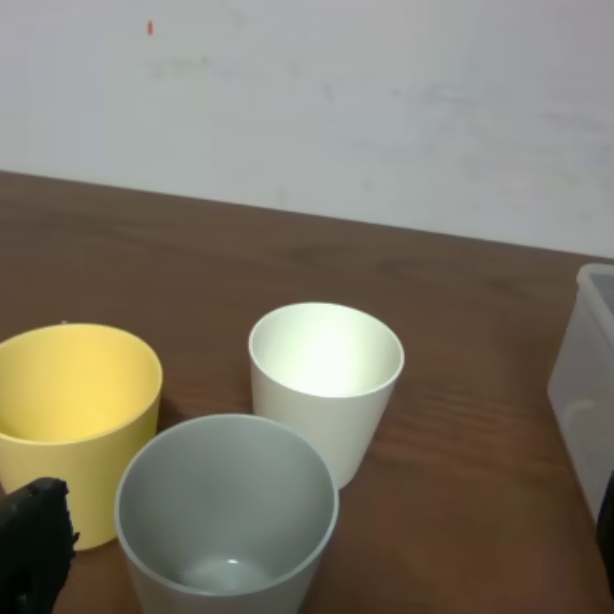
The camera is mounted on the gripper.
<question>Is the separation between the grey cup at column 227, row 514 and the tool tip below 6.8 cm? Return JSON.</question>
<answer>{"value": false}</answer>
